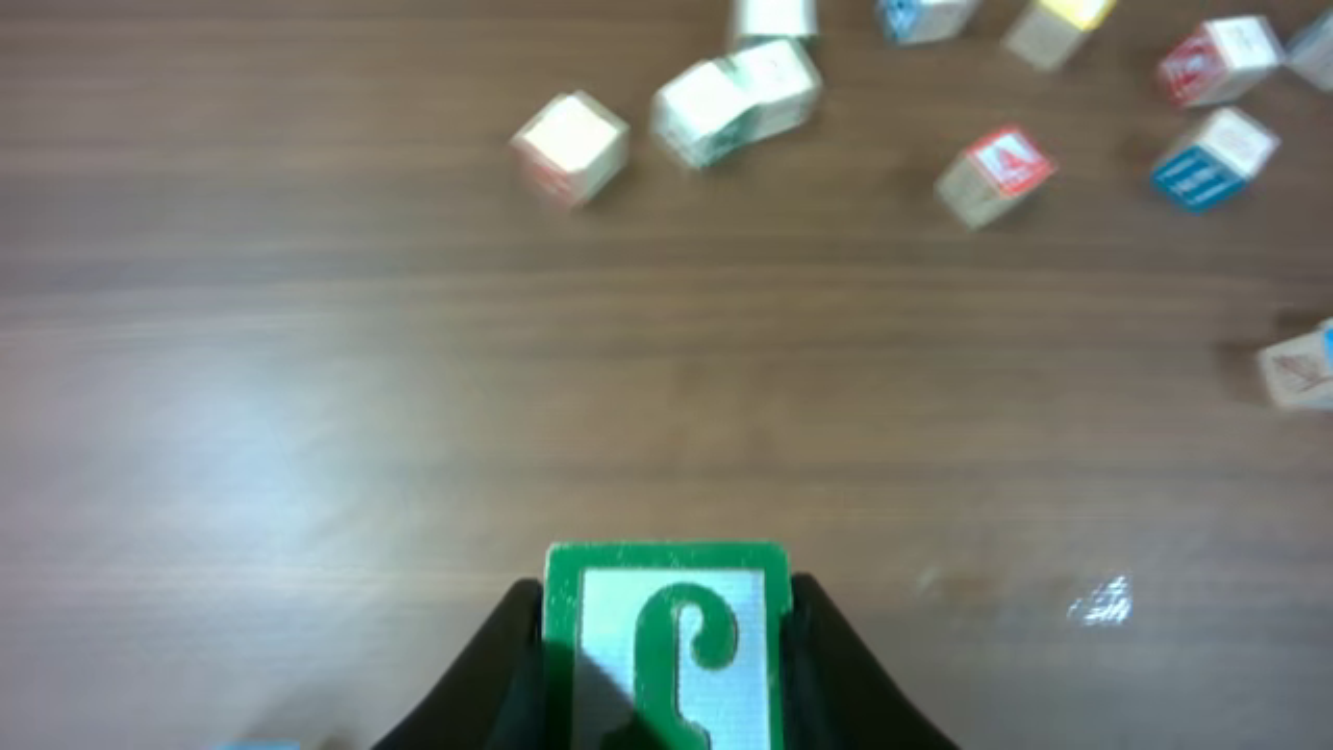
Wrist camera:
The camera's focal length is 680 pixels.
Prompt: In a mirror-image copy of this photo, is the green-faced cube located at x=705, y=113 to the left or right of the red-faced cube located at x=1002, y=167?
Response: right

Prompt: If a hook dragged the red-faced cube located at x=1002, y=167 horizontally until it lined up with the picture's centre, would it move left or right?
Response: left

